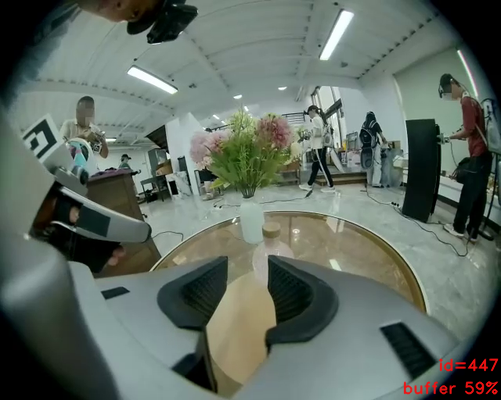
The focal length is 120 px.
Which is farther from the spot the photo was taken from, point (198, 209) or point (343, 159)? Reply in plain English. From the camera's viewpoint, the farther of point (198, 209) and point (343, 159) is point (343, 159).
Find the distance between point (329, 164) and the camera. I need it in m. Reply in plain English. Point (329, 164) has a depth from the camera of 3.86 metres.
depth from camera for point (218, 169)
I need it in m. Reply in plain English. As far as I can tell, point (218, 169) is 0.24 metres from the camera.
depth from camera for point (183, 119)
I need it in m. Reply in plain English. The estimated depth of point (183, 119) from the camera is 2.93 metres.
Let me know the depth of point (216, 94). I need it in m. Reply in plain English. The distance from the camera to point (216, 94) comes out to 2.62 metres.
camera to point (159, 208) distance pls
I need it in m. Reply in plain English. The distance from the camera to point (159, 208) is 2.58 metres.
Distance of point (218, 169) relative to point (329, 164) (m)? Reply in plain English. Going straight from point (329, 164) to point (218, 169) covers 4.92 metres.
